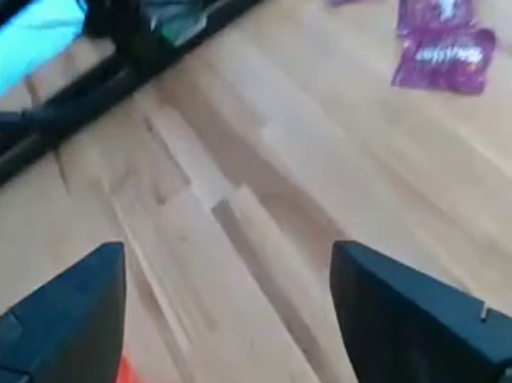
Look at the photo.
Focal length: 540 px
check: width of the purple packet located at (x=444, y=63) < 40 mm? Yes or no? No
